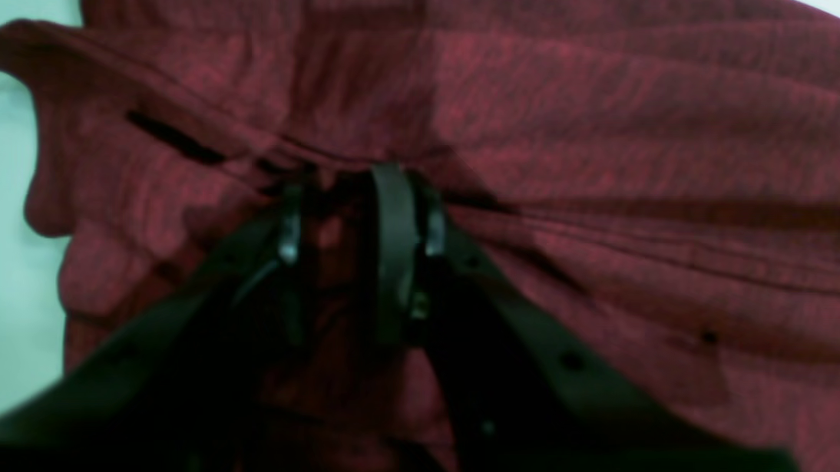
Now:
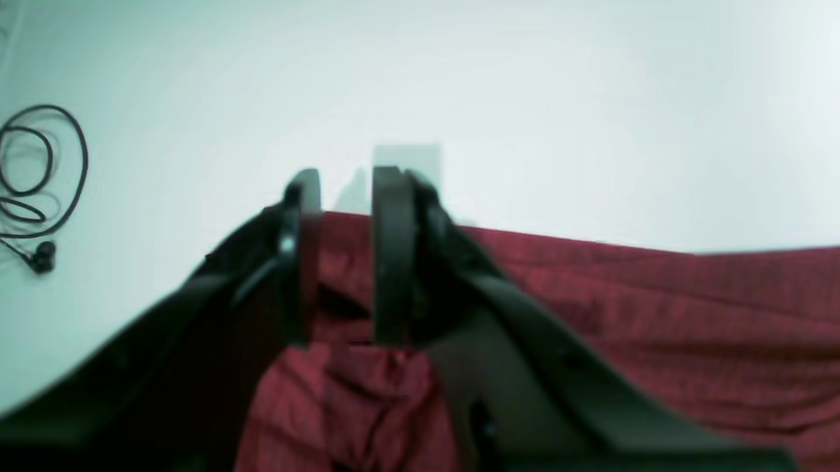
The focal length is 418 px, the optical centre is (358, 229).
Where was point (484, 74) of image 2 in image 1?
out of view
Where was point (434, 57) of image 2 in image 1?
out of view
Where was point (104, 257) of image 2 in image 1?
out of view
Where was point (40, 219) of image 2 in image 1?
out of view
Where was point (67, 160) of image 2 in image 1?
out of view
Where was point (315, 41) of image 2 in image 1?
out of view
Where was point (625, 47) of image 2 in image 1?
out of view
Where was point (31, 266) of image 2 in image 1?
out of view
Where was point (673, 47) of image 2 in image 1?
out of view
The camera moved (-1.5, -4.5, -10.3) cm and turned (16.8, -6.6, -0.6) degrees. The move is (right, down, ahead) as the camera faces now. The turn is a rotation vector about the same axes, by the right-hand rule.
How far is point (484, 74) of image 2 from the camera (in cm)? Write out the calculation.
In image 1: out of view, so can't triangulate
Depth by eye ≈ 23.8 cm
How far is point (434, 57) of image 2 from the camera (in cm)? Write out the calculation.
In image 1: out of view, so can't triangulate
Depth by eye ≈ 24.9 cm
